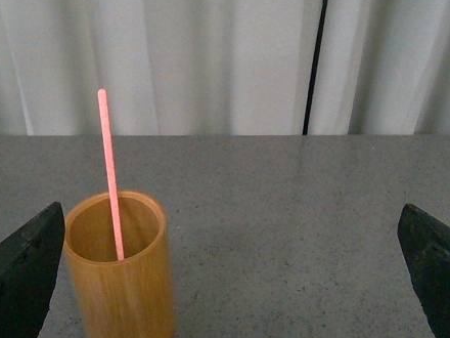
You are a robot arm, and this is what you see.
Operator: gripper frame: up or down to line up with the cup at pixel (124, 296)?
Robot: Down.
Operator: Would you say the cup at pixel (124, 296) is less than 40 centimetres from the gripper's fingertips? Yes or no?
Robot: Yes.
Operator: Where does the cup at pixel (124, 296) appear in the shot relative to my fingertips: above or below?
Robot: Below.
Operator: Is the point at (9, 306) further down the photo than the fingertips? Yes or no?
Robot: Yes.
